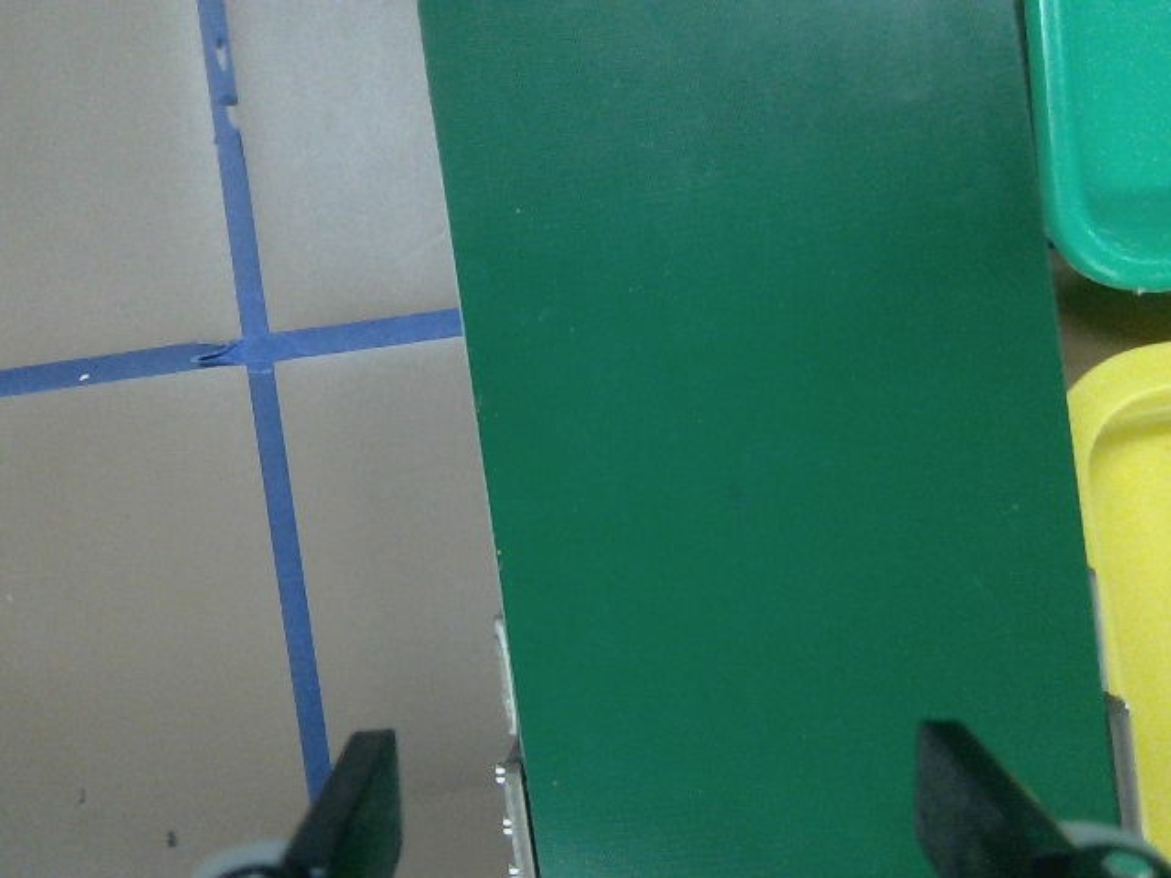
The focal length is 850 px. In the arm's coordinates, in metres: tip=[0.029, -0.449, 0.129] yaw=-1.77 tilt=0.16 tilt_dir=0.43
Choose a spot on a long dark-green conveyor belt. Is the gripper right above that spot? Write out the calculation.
Long dark-green conveyor belt: at (745, 224)
Going straight down, the gripper lands at: (658, 661)
Gap right in the picture ~ 0.024 m
Gap up in the picture ~ 0.113 m
Picture right, in the arm's axes = (cos(yaw), sin(yaw)) = (cos(-1.77), sin(-1.77)) = (-0.198, -0.980)
Picture up, in the arm's axes = (-sin(yaw), cos(yaw)) = (0.980, -0.198)
Move = gap right * picture right + gap up * picture up = 0.024 * (-0.198, -0.980) + 0.113 * (0.980, -0.198) = (0.106, -0.046) m
New position = tip + move = (0.029, -0.449) + (0.106, -0.046) = (0.135, -0.495) m
Distance to move = sqrt(0.106**2 + (-0.046)**2) = 0.116 m
Lined up (within 0.02 m)? 0.116 >= 0.02, so no
